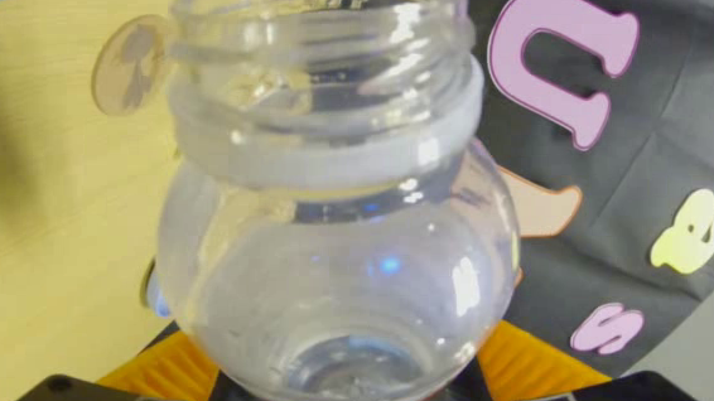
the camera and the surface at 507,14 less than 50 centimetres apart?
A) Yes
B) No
B) No
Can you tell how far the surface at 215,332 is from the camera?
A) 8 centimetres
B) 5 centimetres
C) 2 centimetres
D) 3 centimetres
A) 8 centimetres
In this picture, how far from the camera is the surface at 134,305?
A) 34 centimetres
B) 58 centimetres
B) 58 centimetres
